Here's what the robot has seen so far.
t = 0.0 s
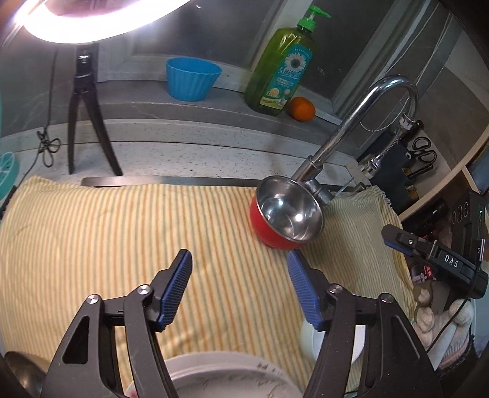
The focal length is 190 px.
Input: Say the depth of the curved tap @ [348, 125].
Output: Approximately 24.2 centimeters.
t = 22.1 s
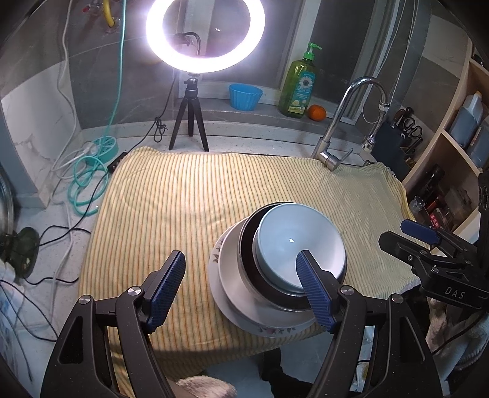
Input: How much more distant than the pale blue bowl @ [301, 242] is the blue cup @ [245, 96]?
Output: Approximately 30.1 centimeters.
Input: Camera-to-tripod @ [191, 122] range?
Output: Approximately 50.9 centimeters.
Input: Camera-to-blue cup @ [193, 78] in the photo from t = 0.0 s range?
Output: Approximately 26.9 centimeters.
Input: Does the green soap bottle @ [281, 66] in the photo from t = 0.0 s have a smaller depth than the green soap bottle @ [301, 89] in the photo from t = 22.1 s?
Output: Yep.
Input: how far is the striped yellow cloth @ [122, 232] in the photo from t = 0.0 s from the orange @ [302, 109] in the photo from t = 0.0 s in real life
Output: Approximately 45.6 centimeters.
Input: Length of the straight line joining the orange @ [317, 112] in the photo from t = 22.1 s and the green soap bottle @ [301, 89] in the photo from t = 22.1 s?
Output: Approximately 13.0 centimeters.
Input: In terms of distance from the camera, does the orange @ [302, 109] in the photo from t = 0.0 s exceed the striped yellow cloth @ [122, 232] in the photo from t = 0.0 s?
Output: Yep.
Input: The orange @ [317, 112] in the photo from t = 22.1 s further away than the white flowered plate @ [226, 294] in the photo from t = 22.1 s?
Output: Yep.
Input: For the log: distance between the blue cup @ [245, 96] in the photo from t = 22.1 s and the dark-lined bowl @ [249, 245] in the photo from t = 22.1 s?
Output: Approximately 48.0 centimeters.
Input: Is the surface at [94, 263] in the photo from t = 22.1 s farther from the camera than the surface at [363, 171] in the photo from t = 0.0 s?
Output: Nope.
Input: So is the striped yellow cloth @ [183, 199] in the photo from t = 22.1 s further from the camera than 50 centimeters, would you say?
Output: Nope.
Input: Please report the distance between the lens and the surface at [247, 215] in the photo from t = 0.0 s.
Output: Approximately 28.9 centimeters.
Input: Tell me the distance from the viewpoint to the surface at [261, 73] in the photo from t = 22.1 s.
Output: Approximately 56.6 centimeters.
